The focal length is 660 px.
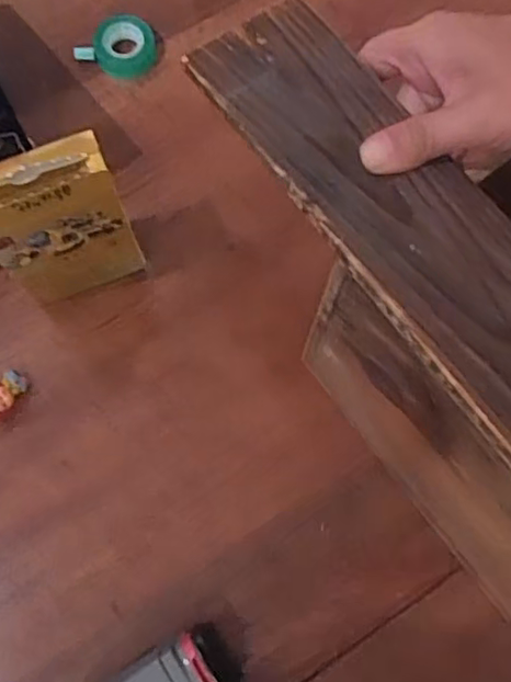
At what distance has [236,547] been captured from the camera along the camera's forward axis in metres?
0.473

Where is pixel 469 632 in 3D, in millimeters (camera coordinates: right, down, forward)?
(155, 212, 461)

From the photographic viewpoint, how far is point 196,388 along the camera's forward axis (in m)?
0.511

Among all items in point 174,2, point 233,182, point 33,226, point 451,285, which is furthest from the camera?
point 174,2

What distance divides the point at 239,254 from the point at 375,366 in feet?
0.633

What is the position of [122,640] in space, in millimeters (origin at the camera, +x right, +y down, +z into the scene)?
(-96, 215, 449)

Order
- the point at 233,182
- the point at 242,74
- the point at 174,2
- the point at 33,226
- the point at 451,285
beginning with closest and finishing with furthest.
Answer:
1. the point at 451,285
2. the point at 242,74
3. the point at 33,226
4. the point at 233,182
5. the point at 174,2

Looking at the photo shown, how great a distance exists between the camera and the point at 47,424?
502 mm

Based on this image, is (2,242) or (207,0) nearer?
(2,242)

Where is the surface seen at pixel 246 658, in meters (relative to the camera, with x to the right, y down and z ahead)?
(-0.007, 0.228, 0.449)

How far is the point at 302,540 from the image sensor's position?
1.566 feet

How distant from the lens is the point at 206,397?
1.670ft

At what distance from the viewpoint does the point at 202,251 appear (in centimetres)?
55.3

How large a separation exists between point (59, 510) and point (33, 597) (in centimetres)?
6.5

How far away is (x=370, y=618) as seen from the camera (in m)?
0.460

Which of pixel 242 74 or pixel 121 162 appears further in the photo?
pixel 121 162

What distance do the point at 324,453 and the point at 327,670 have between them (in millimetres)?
156

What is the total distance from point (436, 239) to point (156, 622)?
32.1 centimetres

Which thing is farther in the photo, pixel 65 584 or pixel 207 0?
pixel 207 0

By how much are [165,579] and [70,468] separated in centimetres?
11.0

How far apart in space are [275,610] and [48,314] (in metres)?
0.289

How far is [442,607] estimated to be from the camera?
464 mm

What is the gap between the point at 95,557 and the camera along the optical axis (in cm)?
47.0
